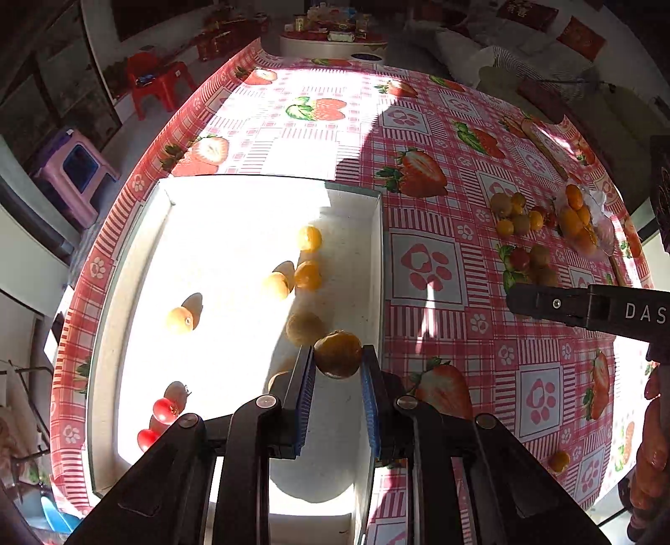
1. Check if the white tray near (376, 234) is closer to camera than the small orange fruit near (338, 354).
No.
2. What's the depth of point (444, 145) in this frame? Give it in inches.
11.4 inches.
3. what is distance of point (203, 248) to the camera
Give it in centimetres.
19.8 centimetres.
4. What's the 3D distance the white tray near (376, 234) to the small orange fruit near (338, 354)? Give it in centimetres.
11.0 centimetres.
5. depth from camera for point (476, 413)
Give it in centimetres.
16.6 centimetres.
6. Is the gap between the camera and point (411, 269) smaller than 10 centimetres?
No.
